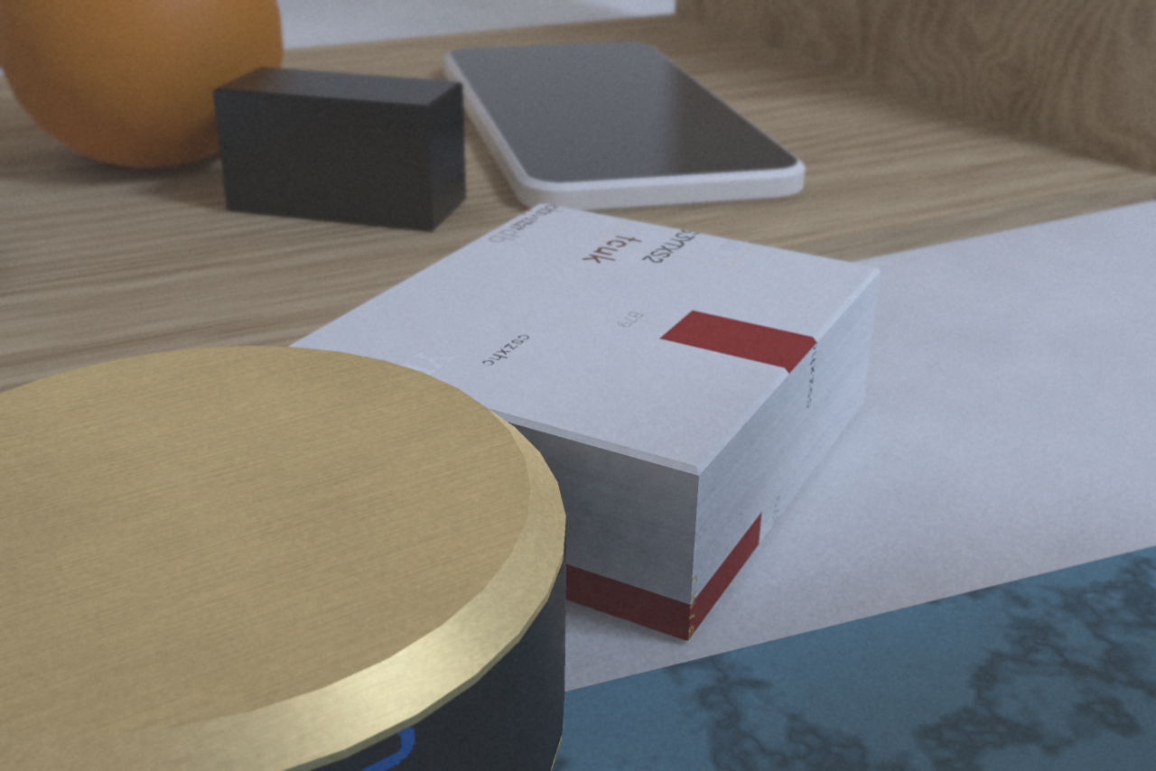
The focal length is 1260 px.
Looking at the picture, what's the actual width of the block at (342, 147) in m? 0.036 m.
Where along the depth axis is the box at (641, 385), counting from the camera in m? 0.182 m.
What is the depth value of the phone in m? 0.348 m.
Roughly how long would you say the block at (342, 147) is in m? 0.058 m.
